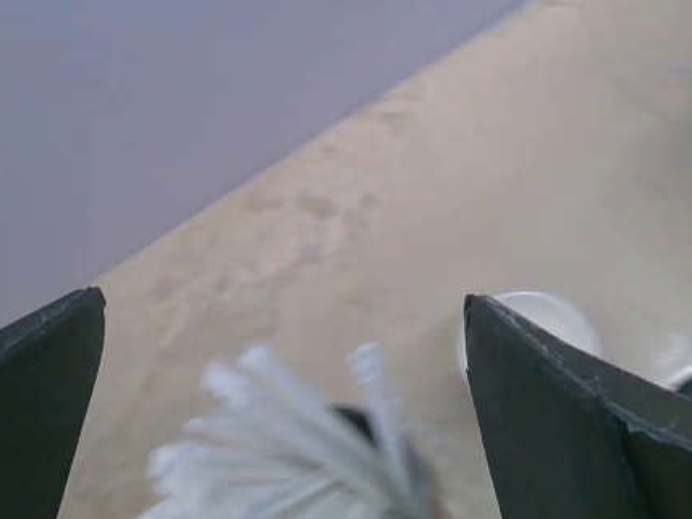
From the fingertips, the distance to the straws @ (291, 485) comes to 25.8 centimeters.
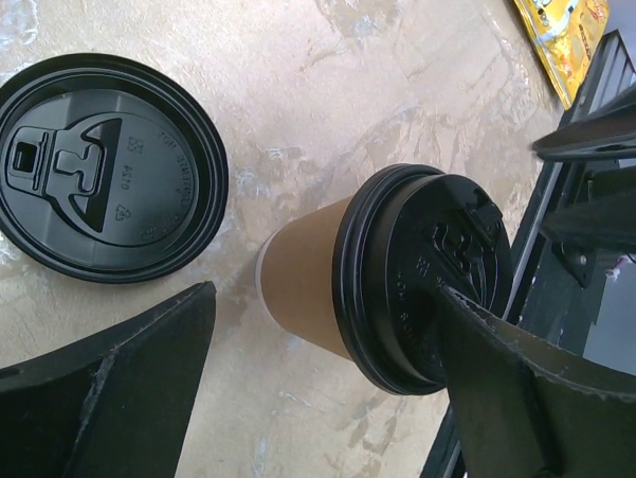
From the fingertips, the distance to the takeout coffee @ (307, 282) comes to 1.2 centimeters.
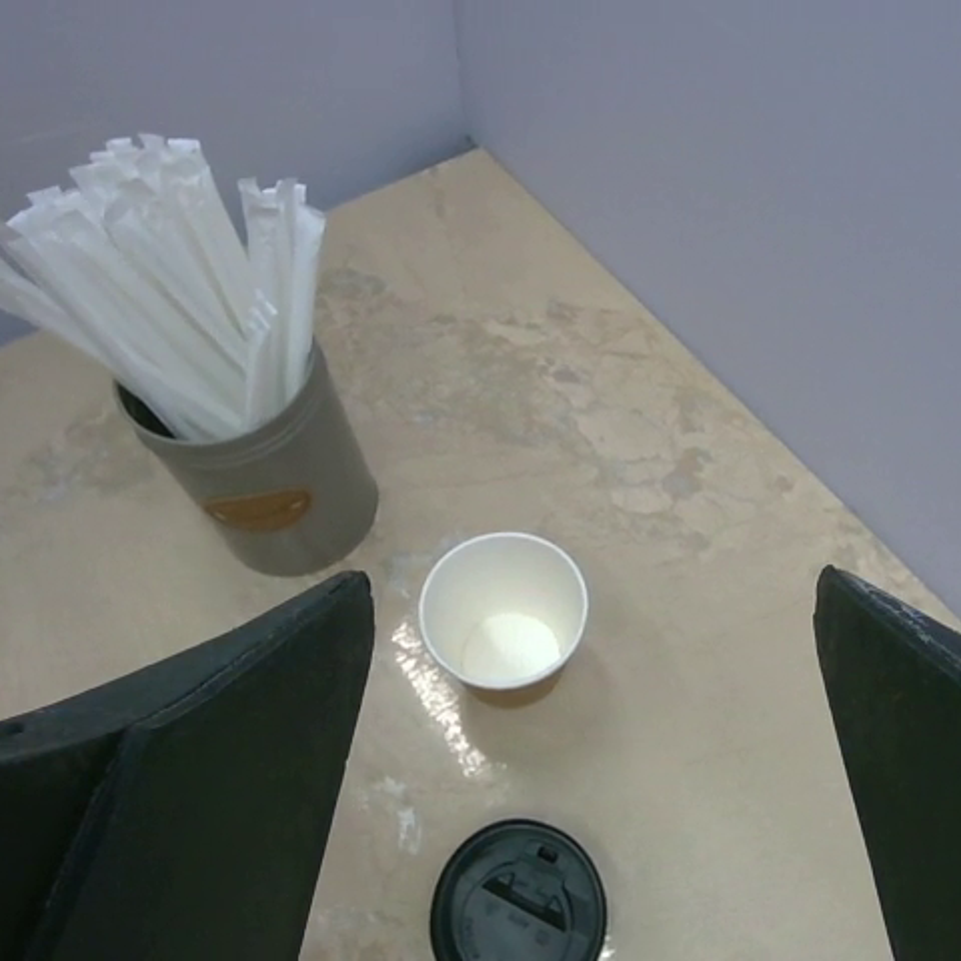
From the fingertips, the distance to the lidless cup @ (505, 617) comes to 35.7 centimeters.
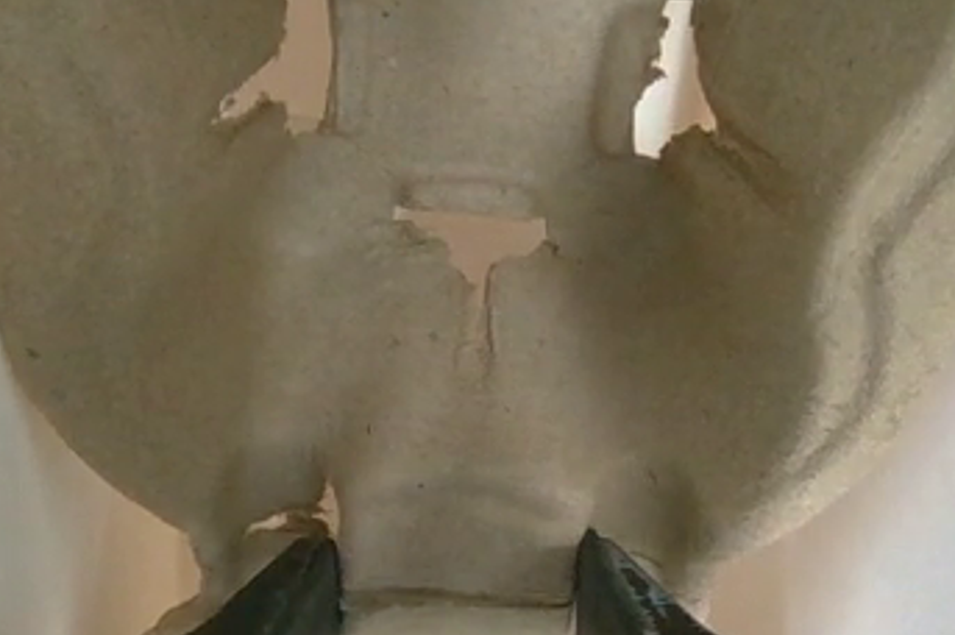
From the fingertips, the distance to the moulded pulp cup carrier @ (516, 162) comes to 5.4 centimeters.
